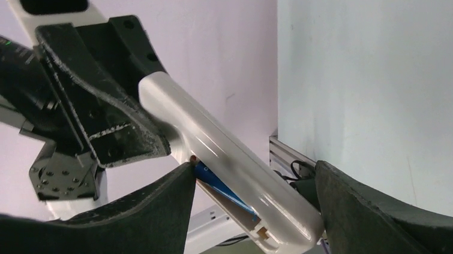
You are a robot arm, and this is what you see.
Is the blue battery right of the gripper or left of it? Tell me briefly.
Answer:
Left.
